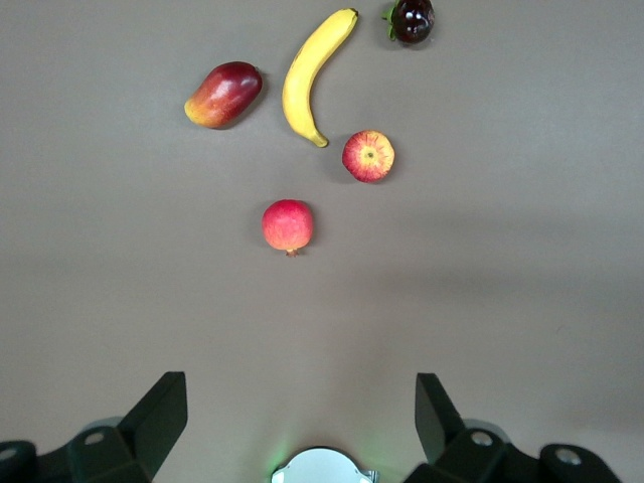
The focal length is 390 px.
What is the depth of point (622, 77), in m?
0.558
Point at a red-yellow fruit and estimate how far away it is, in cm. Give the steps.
Pixel: (223, 93)
Opposite edges: (196, 123), (253, 66)
Size in the image = √((253 − 196)² + (123 − 66)²) = 81 px
True size ≈ 11.6 cm
Depth = focal length × true size ÷ size in the image = 390 × 11.6 ÷ 81 = 55.9 cm
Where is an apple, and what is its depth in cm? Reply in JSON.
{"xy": [367, 155], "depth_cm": 54.2}
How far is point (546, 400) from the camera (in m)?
0.677
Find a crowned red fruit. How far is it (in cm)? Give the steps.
Pixel: (288, 223)
Opposite edges: (264, 213), (312, 237)
Size in the image = √((312 − 264)² + (237 − 213)²) = 54 px
True size ≈ 8.1 cm
Depth = focal length × true size ÷ size in the image = 390 × 8.1 ÷ 54 = 58.5 cm
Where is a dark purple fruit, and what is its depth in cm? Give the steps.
Pixel: (411, 20)
Opposite edges: (388, 22), (433, 22)
Size in the image = 433 − 388 = 45 px
True size ≈ 5.9 cm
Depth = focal length × true size ÷ size in the image = 390 × 5.9 ÷ 45 = 51.1 cm
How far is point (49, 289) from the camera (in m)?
0.685
